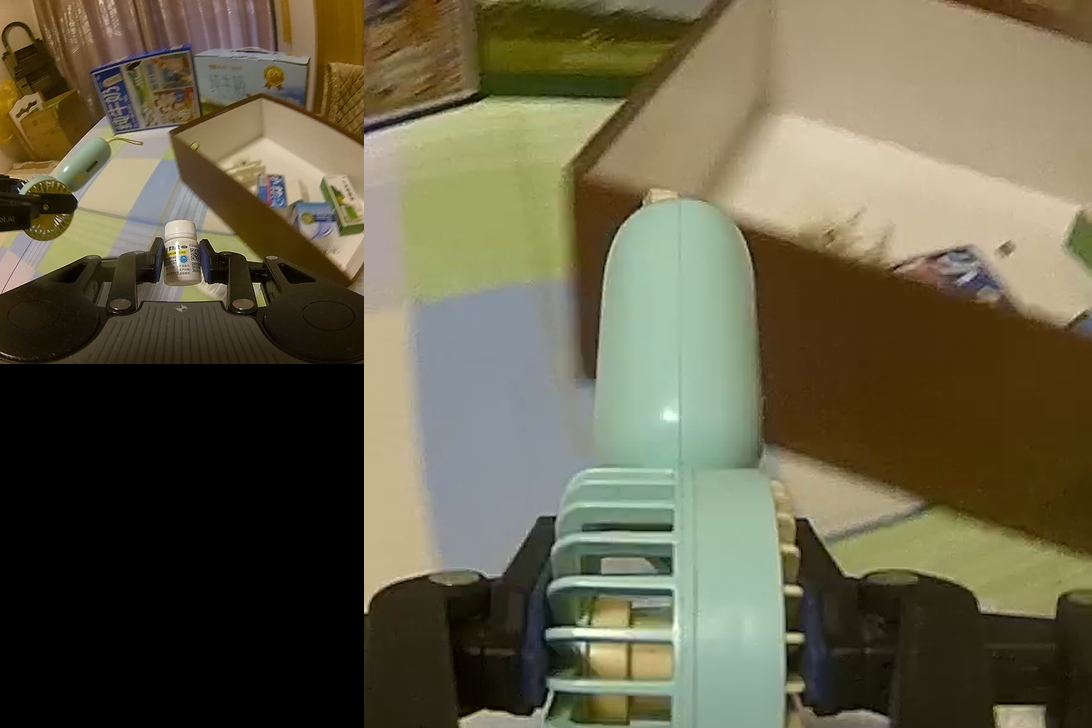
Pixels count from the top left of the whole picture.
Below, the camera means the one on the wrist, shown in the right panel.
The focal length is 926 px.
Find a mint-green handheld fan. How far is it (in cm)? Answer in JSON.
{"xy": [682, 519], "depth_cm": 11.8}
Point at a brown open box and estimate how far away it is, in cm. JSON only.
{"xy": [949, 382], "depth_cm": 32.2}
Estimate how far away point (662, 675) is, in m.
0.106
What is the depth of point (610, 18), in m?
0.525
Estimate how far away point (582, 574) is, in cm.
11.5
